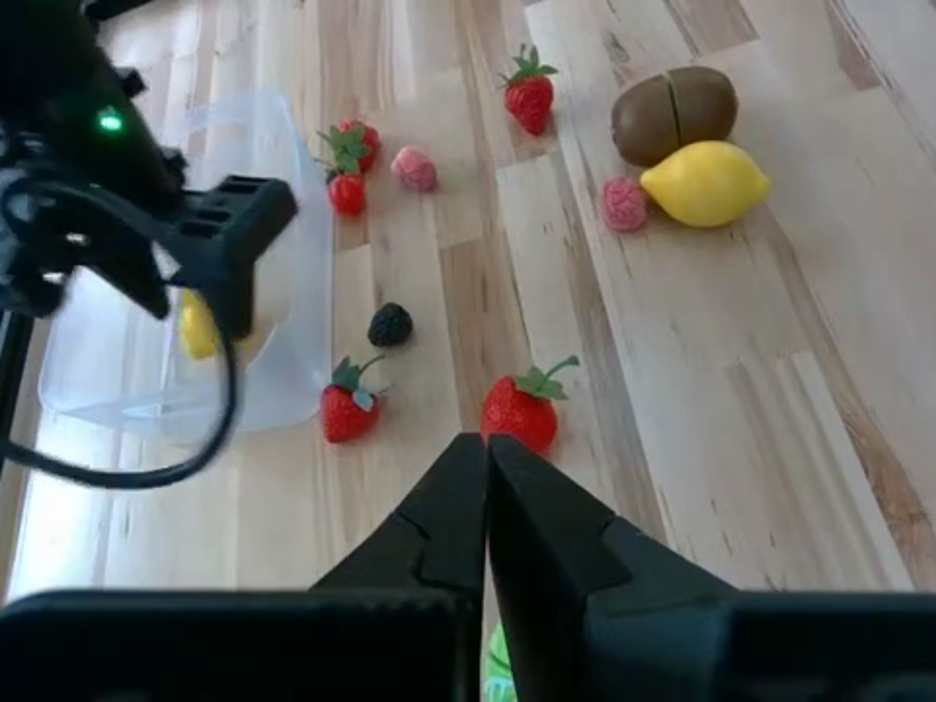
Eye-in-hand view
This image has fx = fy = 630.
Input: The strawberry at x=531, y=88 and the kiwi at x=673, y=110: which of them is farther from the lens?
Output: The strawberry is the farther one.
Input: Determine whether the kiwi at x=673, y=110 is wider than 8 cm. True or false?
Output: false
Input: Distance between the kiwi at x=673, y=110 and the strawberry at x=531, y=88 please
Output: They're about 9.2 cm apart.
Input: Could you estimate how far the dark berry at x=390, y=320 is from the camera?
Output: About 34.9 cm from the camera.
